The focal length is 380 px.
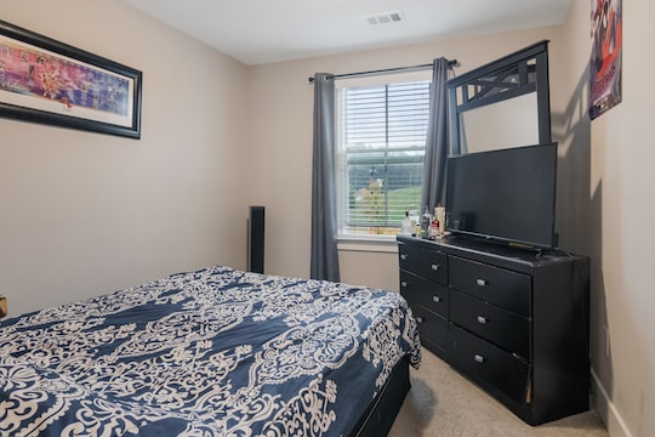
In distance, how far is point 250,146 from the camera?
430 cm

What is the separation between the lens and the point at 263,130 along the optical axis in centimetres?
424

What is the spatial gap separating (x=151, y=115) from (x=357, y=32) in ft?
6.20

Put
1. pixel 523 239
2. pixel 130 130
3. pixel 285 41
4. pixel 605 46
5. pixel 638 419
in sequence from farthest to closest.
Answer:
pixel 285 41 → pixel 130 130 → pixel 523 239 → pixel 605 46 → pixel 638 419

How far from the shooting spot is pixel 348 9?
9.58 ft

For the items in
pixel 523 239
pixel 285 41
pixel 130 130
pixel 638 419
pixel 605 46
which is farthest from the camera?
pixel 285 41

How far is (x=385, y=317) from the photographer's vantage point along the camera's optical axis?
2.03 metres

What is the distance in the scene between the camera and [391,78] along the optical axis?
3.66m

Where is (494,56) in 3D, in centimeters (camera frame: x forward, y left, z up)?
(334, -148, 144)

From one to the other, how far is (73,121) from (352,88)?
246 centimetres

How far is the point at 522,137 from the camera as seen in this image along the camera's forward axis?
2699 mm

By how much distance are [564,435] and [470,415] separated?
46 cm

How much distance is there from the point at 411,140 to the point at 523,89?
123 centimetres

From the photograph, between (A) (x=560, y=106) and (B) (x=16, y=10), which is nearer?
(B) (x=16, y=10)

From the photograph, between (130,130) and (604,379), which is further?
(130,130)

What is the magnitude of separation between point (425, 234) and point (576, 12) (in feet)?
6.41

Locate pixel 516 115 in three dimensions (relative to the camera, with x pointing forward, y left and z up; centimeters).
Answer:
(273, -136, 74)

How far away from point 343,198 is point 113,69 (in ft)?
7.56

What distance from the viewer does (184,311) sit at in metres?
2.03

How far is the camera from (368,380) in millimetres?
1650

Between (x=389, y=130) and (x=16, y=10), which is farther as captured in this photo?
(x=389, y=130)

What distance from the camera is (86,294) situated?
2648mm

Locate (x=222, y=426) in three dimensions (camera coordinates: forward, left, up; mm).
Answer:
(1040, 276, -547)
